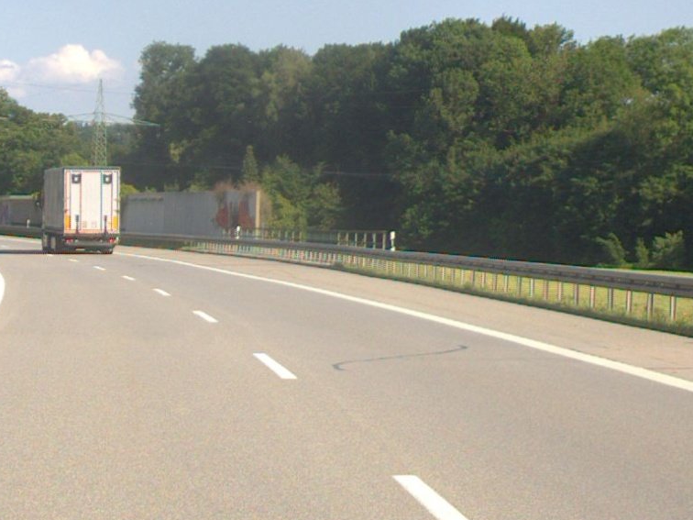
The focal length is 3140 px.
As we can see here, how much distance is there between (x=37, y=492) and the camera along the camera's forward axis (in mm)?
17318

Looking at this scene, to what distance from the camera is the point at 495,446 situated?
2109cm

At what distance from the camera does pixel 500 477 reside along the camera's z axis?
732 inches

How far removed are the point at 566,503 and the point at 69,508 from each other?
270 cm

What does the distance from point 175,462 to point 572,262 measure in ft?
138

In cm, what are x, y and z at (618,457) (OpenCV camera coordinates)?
(173, 125, 2020)

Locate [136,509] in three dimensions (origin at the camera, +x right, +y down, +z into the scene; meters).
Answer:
(-1.10, 1.29, 16.40)

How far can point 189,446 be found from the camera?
20882 millimetres

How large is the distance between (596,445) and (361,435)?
172 centimetres

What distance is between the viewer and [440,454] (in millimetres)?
20416

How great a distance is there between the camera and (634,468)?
63.2 feet

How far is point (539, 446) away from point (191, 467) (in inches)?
119

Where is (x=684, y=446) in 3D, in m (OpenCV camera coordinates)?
(2.27, 1.25, 21.26)

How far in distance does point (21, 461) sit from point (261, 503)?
3218mm

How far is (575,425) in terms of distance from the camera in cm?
2324

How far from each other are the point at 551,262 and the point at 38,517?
48.5 metres

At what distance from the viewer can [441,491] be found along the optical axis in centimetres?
1750

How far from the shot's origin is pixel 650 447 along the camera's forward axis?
20998 millimetres
